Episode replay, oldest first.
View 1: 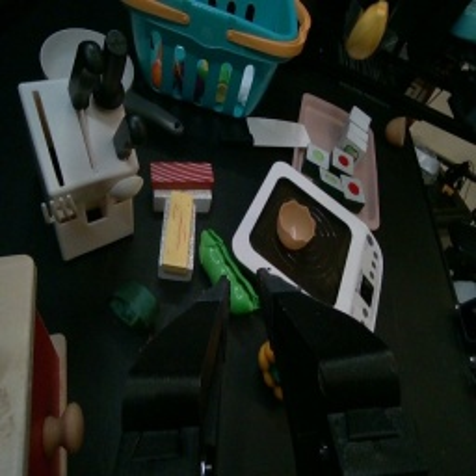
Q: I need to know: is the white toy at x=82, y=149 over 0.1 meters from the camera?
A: yep
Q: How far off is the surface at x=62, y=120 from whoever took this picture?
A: 0.205 meters
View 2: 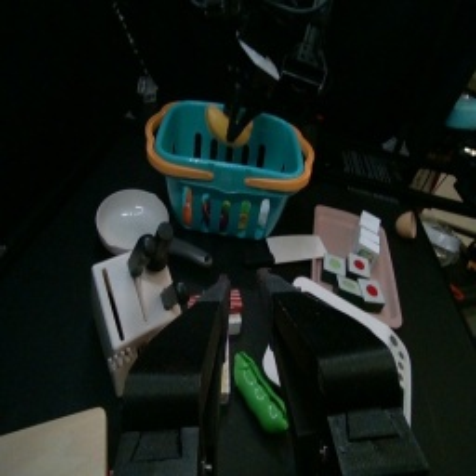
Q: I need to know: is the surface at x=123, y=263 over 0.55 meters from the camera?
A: nope
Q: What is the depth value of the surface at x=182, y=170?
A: 0.389 meters
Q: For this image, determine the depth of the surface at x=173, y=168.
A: 0.388 meters
